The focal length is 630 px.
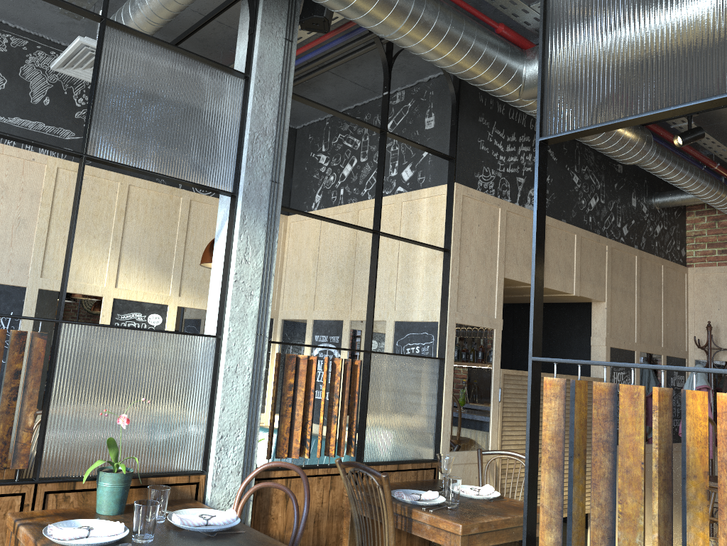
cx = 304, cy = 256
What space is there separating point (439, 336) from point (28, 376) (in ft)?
7.81

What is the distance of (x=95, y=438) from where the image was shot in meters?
2.49

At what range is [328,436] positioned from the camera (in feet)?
10.6

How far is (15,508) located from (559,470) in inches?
73.3

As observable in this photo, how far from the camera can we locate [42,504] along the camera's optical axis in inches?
91.5

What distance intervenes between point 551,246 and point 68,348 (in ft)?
11.5

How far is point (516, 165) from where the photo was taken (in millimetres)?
4404

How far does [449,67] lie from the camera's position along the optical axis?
322 centimetres

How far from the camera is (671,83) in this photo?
1646 millimetres

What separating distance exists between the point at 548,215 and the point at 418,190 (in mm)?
1137

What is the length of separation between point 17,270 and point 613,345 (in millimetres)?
4493

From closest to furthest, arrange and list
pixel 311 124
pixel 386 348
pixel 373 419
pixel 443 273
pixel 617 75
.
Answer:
pixel 617 75
pixel 373 419
pixel 443 273
pixel 386 348
pixel 311 124

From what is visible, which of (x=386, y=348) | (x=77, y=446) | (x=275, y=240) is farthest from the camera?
(x=386, y=348)

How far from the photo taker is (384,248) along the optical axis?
4359mm

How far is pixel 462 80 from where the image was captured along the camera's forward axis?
4.09 meters

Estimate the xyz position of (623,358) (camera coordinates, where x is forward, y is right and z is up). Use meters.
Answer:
(5.16, 2.64, -0.84)

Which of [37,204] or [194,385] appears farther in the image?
[37,204]

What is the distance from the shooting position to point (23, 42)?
4.11 meters

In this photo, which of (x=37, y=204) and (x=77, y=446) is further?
(x=37, y=204)

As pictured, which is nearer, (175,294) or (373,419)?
(373,419)

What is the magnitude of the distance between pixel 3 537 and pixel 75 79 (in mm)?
3078

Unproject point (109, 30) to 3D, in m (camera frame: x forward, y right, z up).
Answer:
(2.64, -0.82, 0.95)

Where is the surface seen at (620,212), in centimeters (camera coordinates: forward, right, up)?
(532, 269, 38)
